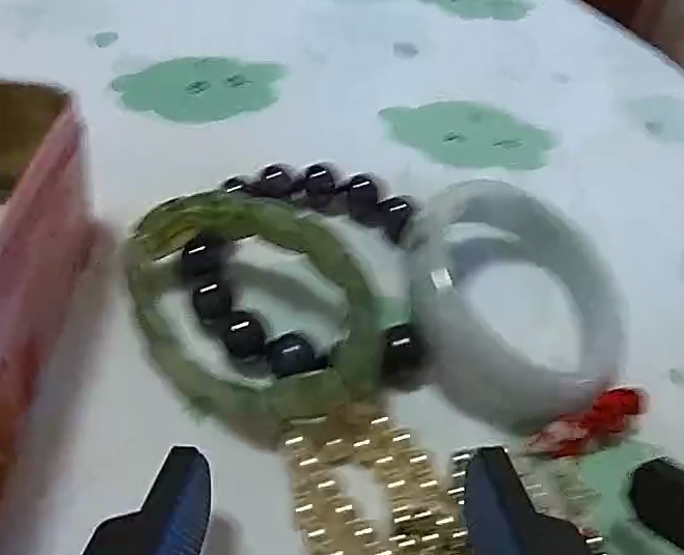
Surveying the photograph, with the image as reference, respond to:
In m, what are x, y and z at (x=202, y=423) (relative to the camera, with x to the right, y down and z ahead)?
(-0.033, 0.035, 0.146)

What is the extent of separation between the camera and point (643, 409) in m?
0.162

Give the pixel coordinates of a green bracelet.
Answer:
(224,383)

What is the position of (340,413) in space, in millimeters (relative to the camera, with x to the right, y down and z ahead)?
(0, 33, 153)

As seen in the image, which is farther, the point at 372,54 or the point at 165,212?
the point at 372,54

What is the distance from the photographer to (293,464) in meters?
0.144

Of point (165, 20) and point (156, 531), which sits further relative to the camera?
point (165, 20)

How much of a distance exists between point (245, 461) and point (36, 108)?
0.109m

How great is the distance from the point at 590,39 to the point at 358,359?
0.867 feet

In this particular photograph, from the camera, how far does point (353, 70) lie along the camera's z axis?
10.05 inches

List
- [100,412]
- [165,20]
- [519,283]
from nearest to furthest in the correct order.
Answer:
[100,412], [519,283], [165,20]

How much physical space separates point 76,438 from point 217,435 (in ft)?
0.111

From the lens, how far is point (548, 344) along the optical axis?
7.15 inches

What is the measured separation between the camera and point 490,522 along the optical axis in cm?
10.2

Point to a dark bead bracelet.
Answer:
(307, 184)

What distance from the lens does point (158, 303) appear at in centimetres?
16.1

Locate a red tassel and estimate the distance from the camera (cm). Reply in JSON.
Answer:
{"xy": [598, 414], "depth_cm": 15.5}

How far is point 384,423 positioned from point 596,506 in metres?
0.060

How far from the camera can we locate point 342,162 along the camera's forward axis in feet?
0.714

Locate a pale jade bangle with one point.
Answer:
(577, 287)

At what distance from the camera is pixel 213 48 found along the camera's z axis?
0.821ft
